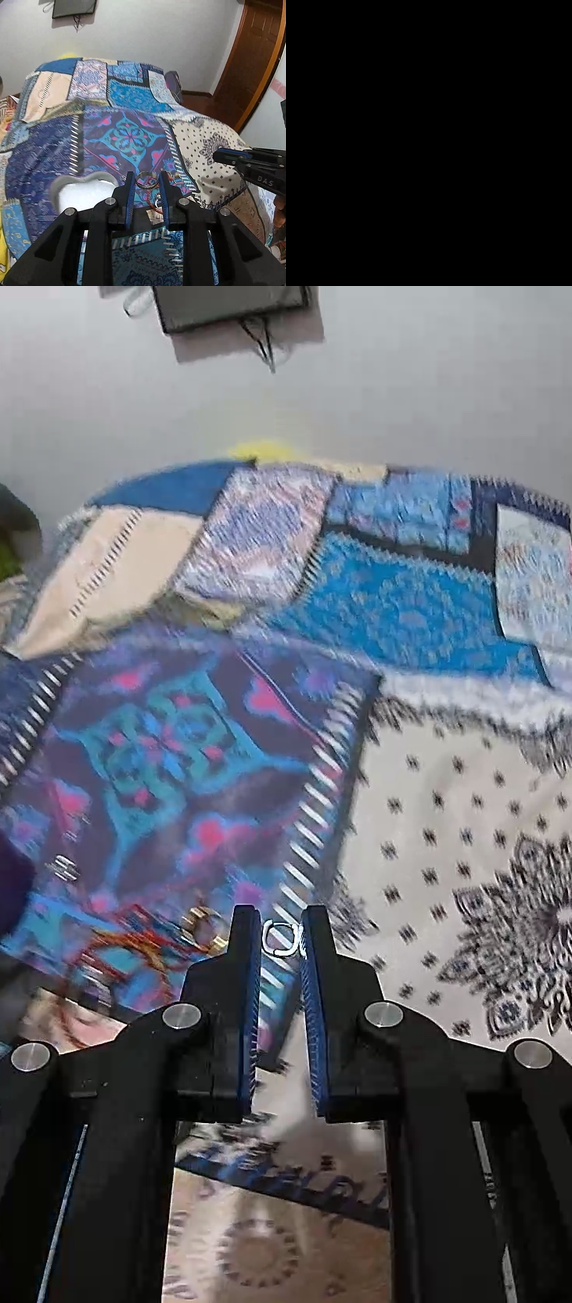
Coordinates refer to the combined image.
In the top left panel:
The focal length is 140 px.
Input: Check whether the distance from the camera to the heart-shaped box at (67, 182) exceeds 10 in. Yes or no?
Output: No
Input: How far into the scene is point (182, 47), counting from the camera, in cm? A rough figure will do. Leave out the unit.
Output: 129
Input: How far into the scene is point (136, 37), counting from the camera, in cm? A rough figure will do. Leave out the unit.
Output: 107
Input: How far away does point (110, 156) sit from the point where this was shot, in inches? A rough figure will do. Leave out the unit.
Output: 9
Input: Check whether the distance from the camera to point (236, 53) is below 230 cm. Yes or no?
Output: Yes
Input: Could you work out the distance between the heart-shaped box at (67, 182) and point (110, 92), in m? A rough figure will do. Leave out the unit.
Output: 0.46
